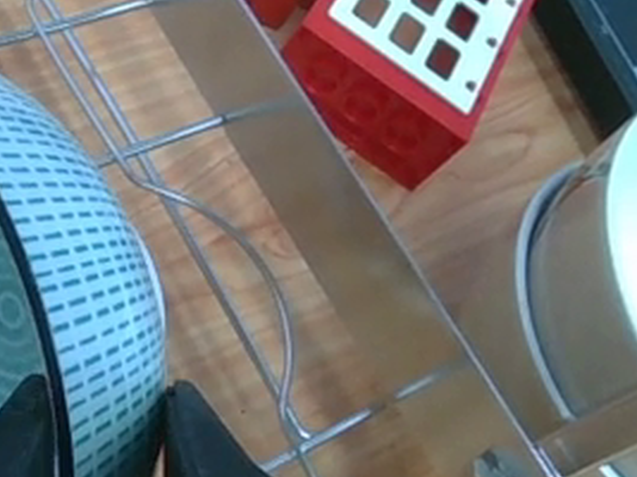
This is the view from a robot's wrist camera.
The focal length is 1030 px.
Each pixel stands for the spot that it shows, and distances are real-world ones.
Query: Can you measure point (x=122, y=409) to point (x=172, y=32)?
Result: around 16.3 cm
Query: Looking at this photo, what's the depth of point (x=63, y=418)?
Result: around 11.7 cm
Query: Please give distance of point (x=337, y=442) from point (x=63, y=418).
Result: around 18.7 cm
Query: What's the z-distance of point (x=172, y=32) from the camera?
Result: around 27.0 cm
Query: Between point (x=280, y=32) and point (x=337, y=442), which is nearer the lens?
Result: point (x=337, y=442)
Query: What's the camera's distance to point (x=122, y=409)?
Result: around 12.6 cm
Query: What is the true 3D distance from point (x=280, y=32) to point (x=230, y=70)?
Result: around 10.5 cm
